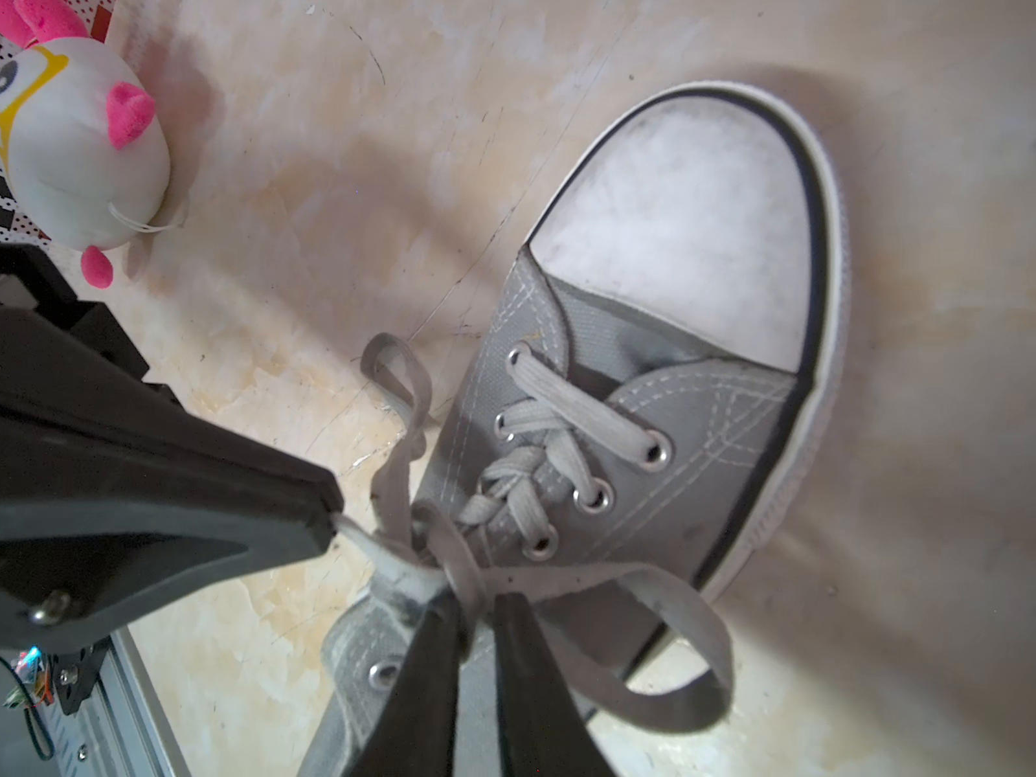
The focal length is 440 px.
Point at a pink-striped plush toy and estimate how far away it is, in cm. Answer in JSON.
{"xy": [72, 109], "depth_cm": 25.9}
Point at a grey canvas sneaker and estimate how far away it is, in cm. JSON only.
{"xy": [619, 462], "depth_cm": 10.2}
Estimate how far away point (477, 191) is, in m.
0.177
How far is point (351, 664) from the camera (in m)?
0.107
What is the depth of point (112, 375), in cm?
9.3
